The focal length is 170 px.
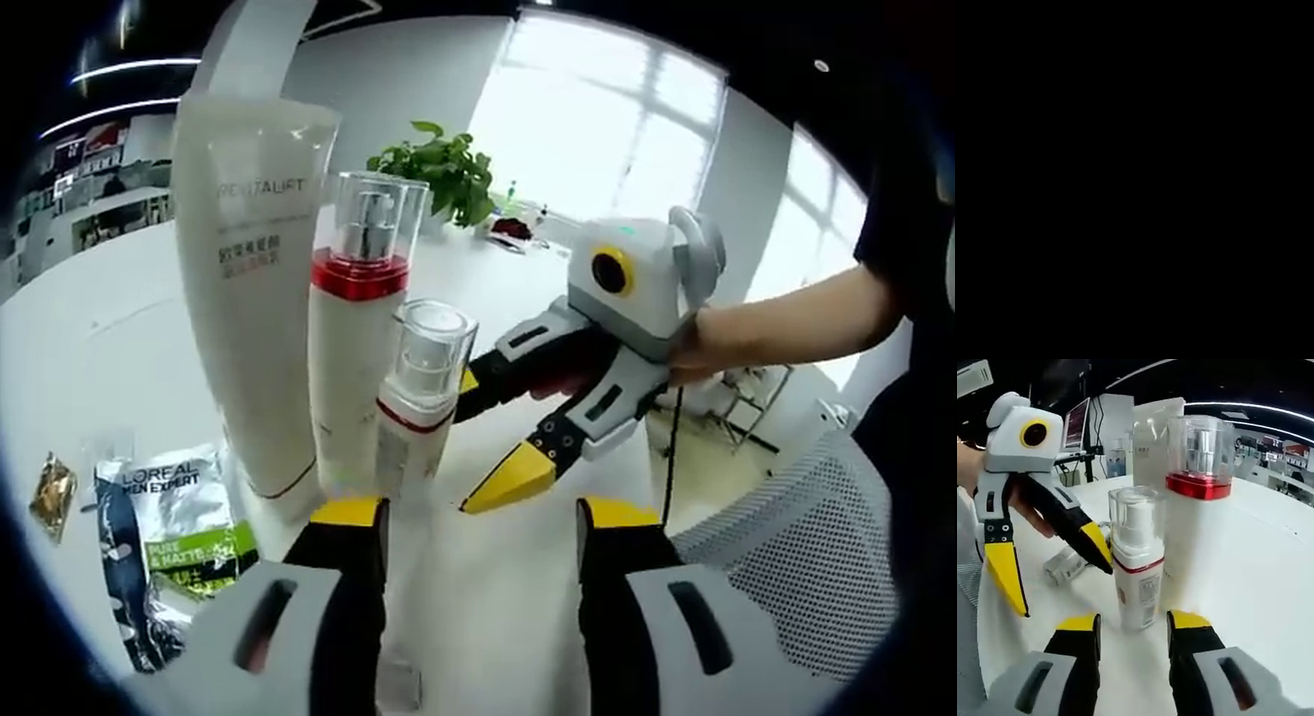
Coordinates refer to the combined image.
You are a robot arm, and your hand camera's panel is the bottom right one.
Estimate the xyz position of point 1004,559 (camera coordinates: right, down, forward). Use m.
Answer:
(-0.081, 0.014, 0.082)

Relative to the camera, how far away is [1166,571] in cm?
13.6

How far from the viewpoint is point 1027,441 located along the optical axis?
112 millimetres

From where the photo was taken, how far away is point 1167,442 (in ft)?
0.373

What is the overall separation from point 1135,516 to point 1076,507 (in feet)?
0.317

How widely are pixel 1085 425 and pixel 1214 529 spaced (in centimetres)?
69.9

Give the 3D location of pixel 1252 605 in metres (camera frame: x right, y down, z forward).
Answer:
(0.137, 0.079, 0.155)

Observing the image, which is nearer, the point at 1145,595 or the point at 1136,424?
the point at 1145,595

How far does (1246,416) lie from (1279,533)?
241.54 inches

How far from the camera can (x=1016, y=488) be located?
0.139 meters

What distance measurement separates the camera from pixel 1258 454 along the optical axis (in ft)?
11.976

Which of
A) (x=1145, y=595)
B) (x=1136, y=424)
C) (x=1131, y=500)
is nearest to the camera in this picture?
(x=1131, y=500)

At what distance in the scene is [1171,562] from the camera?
4.98 inches

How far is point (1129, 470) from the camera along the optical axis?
3738mm

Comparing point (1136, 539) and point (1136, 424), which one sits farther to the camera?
point (1136, 424)

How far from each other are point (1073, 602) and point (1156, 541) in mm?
133

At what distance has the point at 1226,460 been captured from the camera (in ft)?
0.279
